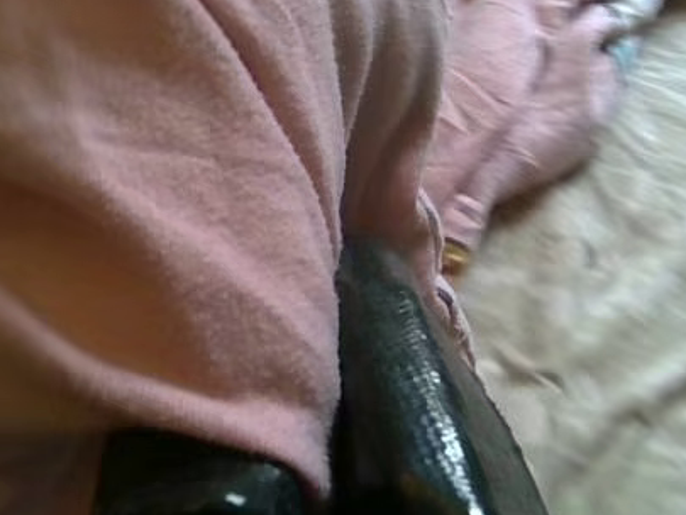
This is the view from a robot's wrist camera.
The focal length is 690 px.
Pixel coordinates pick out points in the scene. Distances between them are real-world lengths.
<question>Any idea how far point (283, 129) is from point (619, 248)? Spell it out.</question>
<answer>forty-six centimetres</answer>
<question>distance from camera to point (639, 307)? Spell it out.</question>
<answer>forty-five centimetres</answer>
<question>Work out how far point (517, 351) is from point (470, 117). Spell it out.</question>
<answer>fifteen centimetres</answer>
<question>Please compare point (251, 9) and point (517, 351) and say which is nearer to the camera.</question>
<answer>point (251, 9)</answer>
